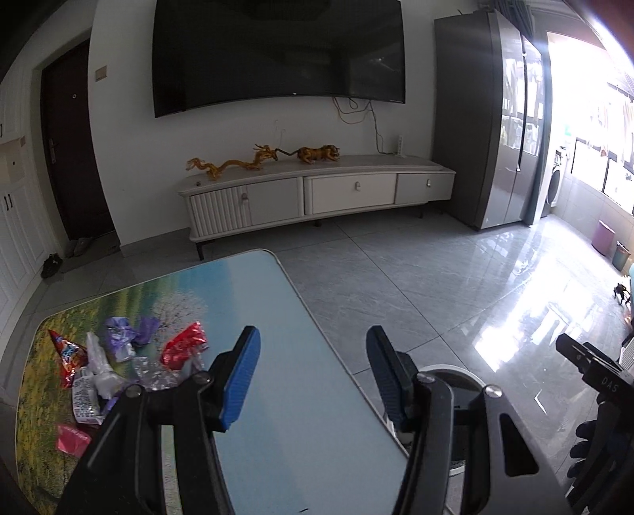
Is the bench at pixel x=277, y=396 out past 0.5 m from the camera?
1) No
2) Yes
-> 1
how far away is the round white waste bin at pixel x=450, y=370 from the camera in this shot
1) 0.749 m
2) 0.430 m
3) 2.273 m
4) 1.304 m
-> 2
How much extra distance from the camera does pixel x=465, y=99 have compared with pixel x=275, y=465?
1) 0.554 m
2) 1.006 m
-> 2
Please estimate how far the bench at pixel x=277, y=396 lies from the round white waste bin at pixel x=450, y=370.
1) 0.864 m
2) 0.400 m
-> 2
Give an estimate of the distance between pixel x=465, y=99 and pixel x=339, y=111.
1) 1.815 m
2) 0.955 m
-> 2
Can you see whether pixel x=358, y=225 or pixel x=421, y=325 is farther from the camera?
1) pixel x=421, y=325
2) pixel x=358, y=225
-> 2
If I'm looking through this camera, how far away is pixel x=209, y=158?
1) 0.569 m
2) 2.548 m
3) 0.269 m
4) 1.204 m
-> 4
